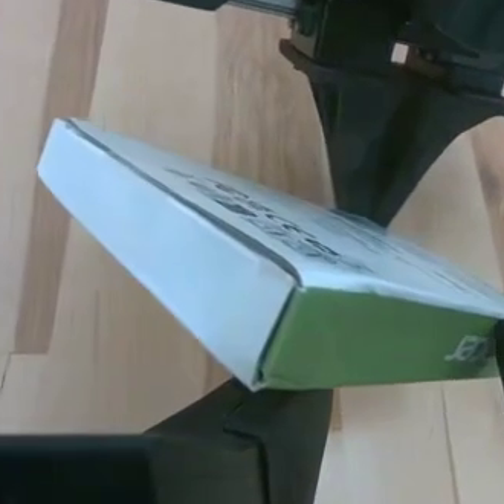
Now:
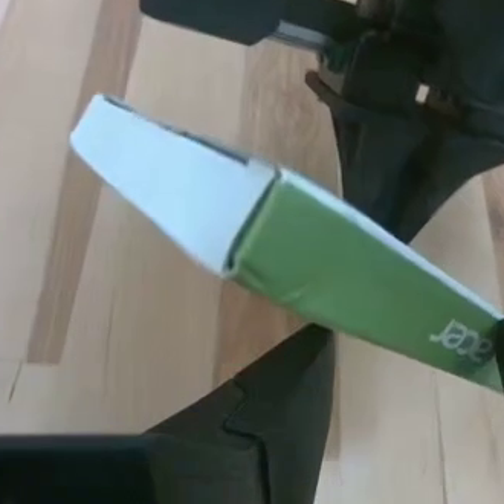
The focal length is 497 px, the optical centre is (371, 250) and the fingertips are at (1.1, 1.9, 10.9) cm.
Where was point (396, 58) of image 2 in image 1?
[369, 16]
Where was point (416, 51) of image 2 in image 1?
[388, 7]
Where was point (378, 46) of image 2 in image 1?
[348, 4]
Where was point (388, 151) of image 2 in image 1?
[368, 116]
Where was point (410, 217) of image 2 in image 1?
[397, 184]
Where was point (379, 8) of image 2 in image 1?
out of view
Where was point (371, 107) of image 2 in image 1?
[346, 69]
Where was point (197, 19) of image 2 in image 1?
out of view
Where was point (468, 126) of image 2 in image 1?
[449, 83]
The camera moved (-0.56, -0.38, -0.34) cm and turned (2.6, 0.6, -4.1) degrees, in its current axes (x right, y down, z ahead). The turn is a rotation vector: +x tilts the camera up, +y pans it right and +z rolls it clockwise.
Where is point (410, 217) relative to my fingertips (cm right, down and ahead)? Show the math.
Match in image 1: (397, 184)
Lens distortion: small
Corrected for the turn = (397, 184) rotated by (-2.6, -0.6, 4.1) degrees = (395, 209)
Shift in x = 395 − 410 = -15 px
Pixels from centre = 395 − 371 = 24 px
Depth = (focal length × move right − pixels from centre × move ahead) ÷ shift = (497 × (-0.56) − 24 × (-0.34)) ÷ (-15) = (-278.32 − (-8.16)) ÷ (-15) = -270.16 ÷ (-15) = 18.0 cm
Right of the camera = (x − centre x) × depth ÷ focal length = (410 − 371) × 18.0 ÷ 497 = 1.4 cm
Down from the camera = (y − centre y) × depth ÷ focal length = (217 − 250) × 18.0 ÷ 497 = -1.2 cm
From the fingertips = (right, down, depth) − fingertips = (1.4, -1.2, 18.0) − (1.1, 1.9, 10.9) = (0.3, -3.1, 7.1) cm
Between the fingers? no
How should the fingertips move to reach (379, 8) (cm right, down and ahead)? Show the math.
Match in image 1: out of view, so can't triangulate
Depth by eye ≈ 13.9 cm
Right of the camera = (x − centre x) × depth ÷ focal length = (379 − 371) × 13.9 ÷ 497 = 0.2 cm
Down from the camera = (y − centre y) × depth ÷ focal length = (8 − 250) × 13.9 ÷ 497 = -6.8 cm
From the fingertips = (right, down, depth) − fingertips = (0.2, -6.8, 13.9) − (1.1, 1.9, 10.9) = (-0.9, -8.7, 3.0) cm
Between the fingers? no
